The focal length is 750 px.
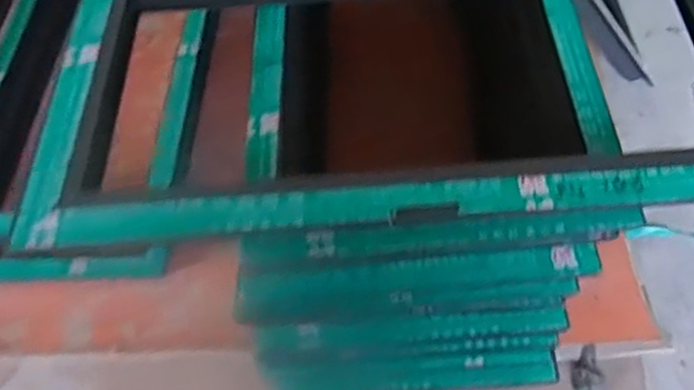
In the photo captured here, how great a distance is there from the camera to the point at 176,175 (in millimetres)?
1552

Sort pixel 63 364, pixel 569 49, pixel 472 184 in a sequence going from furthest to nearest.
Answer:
pixel 63 364 > pixel 569 49 > pixel 472 184

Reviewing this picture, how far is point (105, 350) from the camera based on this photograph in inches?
62.66

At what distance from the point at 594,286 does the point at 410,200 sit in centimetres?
86.4

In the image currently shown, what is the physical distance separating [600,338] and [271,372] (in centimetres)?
68.1

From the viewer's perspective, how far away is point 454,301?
3.744 ft

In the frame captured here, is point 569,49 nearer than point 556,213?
No

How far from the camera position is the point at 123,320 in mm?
1600

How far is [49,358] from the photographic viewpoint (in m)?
1.576

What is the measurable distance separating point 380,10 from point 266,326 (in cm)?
86.9

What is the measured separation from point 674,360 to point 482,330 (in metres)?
0.531

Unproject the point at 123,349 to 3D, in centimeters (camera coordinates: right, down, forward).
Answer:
(-43.5, 29.4, 158.3)

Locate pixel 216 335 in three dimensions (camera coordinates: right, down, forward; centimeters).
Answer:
(-26.8, 28.7, 167.4)

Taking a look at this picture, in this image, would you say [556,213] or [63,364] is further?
[63,364]

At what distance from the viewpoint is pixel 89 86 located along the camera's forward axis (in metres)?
0.976

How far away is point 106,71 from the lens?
100.5cm

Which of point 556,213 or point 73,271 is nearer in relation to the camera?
point 556,213

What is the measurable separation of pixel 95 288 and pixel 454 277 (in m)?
0.844

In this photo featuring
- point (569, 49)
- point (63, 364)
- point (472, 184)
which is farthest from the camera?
point (63, 364)

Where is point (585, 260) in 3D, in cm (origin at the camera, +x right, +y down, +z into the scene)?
(33.0, 8.8, 101.9)

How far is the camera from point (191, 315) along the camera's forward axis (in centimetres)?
165.1

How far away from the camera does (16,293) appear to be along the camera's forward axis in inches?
63.72

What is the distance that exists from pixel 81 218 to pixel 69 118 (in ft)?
0.462
